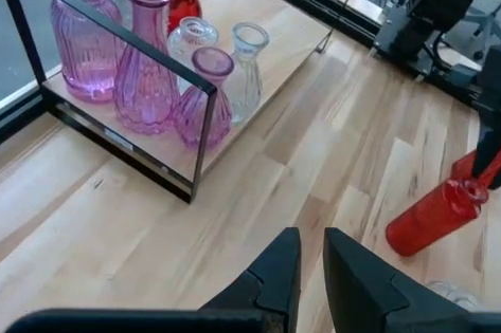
Q1. How far should I advance the hand so its fingertips are level with the pink vase @ <212, 60>, in centimeters? Leave out the unit.
A1. 22.5

Q2. The pink vase @ <212, 60> is on the left or the right of the end effector?
A2. left

